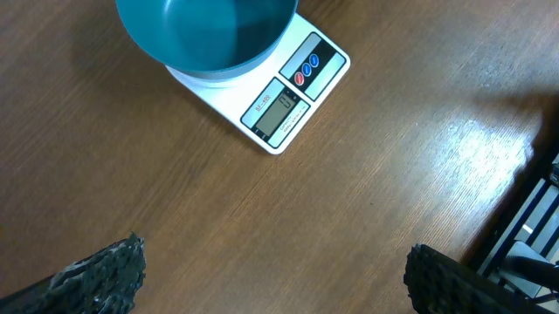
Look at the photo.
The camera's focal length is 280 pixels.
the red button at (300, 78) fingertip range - 27.3 centimetres
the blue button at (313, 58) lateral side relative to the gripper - right
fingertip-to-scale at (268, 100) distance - 25.7 centimetres
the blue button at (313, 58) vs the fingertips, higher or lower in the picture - higher
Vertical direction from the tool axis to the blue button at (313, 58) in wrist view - up
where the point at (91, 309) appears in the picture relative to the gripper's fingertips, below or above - below
